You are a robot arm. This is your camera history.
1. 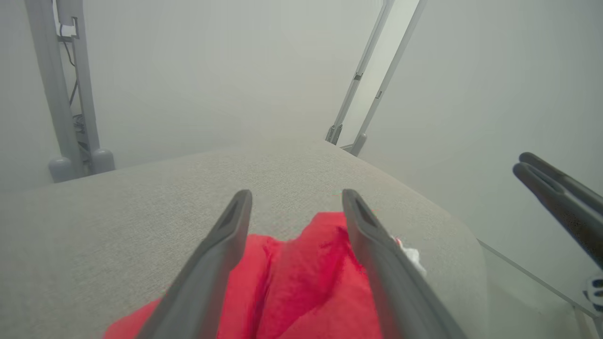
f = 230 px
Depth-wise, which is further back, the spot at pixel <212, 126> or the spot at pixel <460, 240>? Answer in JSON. {"value": "spot at pixel <212, 126>"}
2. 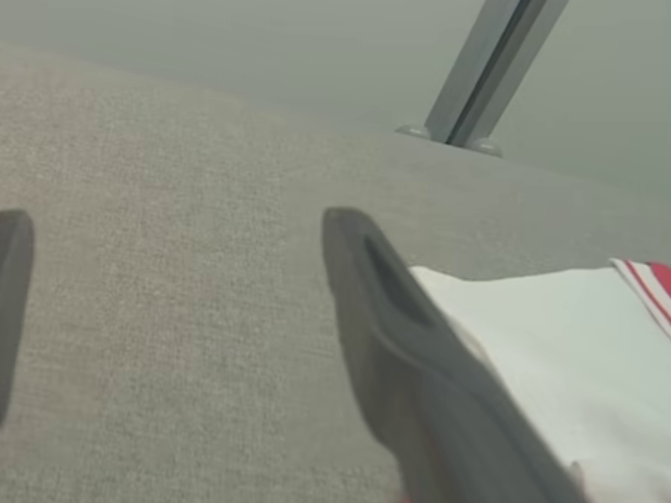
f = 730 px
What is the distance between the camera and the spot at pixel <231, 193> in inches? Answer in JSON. {"value_in": 12}
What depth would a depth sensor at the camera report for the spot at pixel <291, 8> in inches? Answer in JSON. {"value_in": 25}
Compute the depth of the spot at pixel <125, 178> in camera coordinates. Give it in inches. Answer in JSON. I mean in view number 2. {"value_in": 11}
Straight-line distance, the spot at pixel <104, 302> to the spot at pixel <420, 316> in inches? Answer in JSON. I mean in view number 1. {"value_in": 8}
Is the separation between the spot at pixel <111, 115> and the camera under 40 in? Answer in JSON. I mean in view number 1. {"value": true}
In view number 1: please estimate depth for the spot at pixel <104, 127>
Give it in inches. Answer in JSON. {"value_in": 19}
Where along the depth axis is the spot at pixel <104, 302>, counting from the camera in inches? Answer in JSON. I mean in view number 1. {"value_in": 6}
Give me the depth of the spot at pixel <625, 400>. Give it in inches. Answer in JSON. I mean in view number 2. {"value_in": 9}
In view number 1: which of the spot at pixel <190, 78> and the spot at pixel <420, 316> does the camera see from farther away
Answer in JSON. {"value": "spot at pixel <190, 78>"}
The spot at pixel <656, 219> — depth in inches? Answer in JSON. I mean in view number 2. {"value_in": 17}
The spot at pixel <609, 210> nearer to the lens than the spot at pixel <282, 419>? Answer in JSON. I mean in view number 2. {"value": false}
